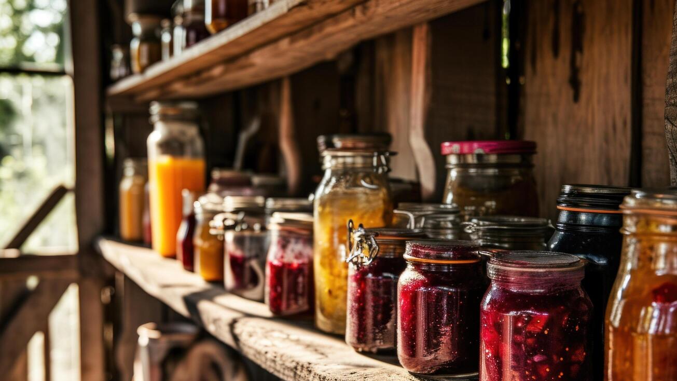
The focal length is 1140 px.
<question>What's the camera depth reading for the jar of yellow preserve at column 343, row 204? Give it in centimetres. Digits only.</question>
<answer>96</answer>
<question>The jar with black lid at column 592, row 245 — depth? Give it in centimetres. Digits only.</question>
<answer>78</answer>
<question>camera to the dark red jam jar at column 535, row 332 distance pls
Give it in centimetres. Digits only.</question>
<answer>71</answer>
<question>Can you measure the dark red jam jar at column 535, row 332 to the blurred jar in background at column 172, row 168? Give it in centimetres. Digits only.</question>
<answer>99</answer>
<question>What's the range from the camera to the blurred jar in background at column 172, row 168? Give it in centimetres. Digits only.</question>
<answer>161</answer>
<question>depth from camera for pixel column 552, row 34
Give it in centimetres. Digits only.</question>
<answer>103</answer>
